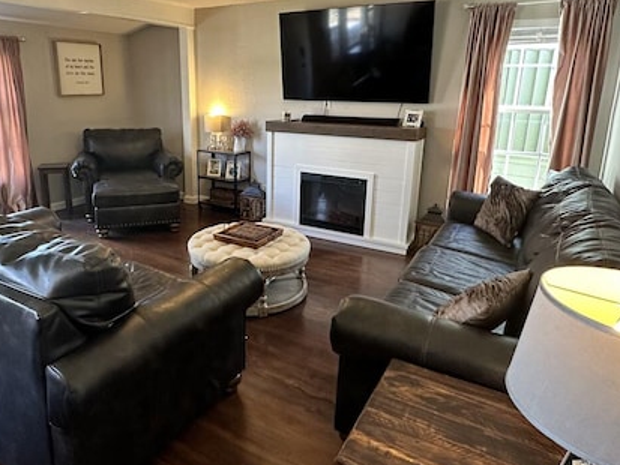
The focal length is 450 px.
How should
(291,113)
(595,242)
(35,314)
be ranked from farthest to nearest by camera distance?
(291,113) > (595,242) > (35,314)

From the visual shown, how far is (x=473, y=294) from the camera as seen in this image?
1737 millimetres

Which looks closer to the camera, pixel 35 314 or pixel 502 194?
pixel 35 314

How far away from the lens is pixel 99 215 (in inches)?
166

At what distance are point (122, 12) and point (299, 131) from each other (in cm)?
210

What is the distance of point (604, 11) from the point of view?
339 cm

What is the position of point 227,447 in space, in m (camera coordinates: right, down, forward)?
(-0.36, 0.91, 1.97)

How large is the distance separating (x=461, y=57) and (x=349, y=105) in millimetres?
1090

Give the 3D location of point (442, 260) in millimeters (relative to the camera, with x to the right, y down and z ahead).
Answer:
(773, 154, 2804)

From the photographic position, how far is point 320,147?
436 centimetres

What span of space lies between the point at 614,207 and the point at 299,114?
10.1 feet

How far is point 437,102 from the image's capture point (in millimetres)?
4133

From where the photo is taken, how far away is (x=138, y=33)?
539 centimetres

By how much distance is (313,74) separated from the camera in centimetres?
440

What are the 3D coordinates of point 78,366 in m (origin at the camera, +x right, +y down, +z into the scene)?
(-0.70, 0.40, 1.33)

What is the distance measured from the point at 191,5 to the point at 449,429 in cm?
498

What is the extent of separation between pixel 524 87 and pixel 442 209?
1229mm

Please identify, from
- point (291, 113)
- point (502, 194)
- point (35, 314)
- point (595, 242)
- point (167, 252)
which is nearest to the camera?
point (35, 314)

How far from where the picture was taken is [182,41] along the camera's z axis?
5024mm

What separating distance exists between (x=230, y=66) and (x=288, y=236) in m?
2.68

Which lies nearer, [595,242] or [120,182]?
[595,242]

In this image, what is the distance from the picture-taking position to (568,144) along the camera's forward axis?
3.72 m

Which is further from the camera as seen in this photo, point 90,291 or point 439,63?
point 439,63
